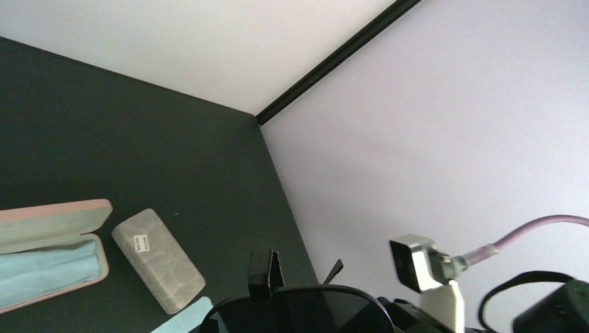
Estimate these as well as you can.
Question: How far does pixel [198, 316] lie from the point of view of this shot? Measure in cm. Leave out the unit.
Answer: 50.1

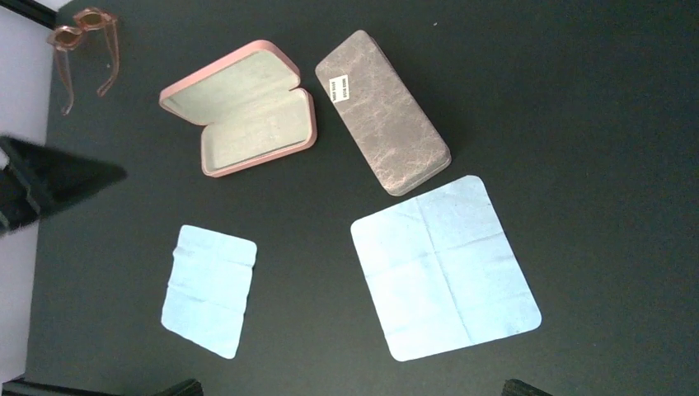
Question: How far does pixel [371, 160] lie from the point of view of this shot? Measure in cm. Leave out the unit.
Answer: 32.8

